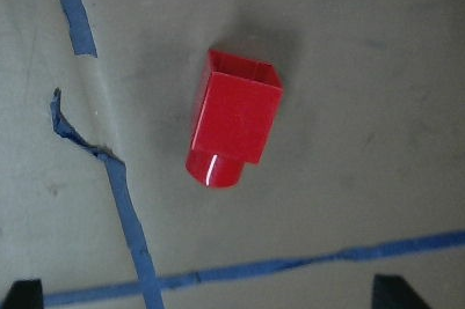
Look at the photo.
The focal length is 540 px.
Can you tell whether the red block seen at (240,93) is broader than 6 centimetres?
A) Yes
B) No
B) No
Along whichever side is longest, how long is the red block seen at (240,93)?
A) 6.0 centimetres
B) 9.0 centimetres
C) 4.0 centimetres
A) 6.0 centimetres
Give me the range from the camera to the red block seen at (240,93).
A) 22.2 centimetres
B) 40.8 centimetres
A) 22.2 centimetres
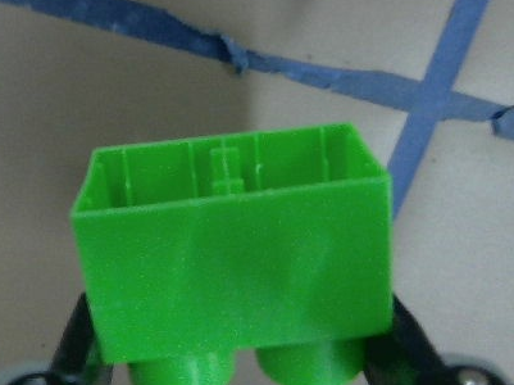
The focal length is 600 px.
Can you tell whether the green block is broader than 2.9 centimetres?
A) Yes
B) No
A) Yes
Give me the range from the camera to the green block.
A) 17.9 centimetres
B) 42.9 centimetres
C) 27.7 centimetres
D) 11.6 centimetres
D) 11.6 centimetres
